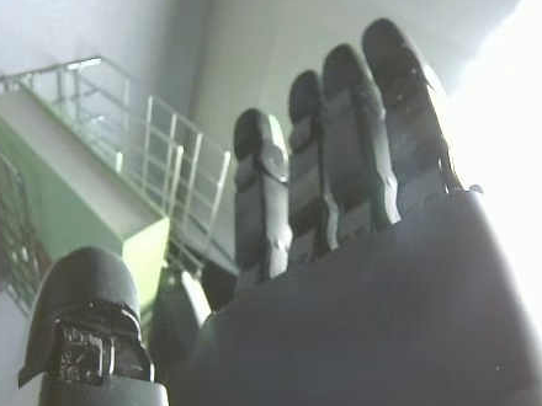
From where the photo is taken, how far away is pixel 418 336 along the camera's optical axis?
6.1 cm

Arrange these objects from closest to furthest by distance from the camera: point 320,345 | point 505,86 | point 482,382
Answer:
point 482,382 < point 320,345 < point 505,86

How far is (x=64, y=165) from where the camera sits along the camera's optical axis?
0.772ft

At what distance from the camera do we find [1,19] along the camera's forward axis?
0.868 ft

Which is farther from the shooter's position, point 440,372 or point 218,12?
point 218,12

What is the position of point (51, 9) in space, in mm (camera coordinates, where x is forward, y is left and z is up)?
(287, 155, 138)

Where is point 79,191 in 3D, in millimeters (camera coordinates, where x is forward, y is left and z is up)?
(226, 104, 7)

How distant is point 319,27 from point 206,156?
0.719 feet

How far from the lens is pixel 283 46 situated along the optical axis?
43.0 cm

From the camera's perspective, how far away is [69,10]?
0.30m

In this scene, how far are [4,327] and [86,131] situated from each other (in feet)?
0.80

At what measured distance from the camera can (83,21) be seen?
0.31 meters

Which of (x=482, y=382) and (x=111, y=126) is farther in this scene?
(x=111, y=126)

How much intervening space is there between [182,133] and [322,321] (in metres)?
0.45

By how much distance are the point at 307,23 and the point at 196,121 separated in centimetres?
19.7

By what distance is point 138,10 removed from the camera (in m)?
0.35

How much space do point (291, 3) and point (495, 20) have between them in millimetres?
196

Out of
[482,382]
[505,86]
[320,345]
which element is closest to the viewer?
[482,382]

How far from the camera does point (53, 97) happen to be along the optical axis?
0.33 meters

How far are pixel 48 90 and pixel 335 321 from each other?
0.33 metres

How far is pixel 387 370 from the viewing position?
62 millimetres

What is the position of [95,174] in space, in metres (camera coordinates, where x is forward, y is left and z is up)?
(0.237, 0.100, 0.017)
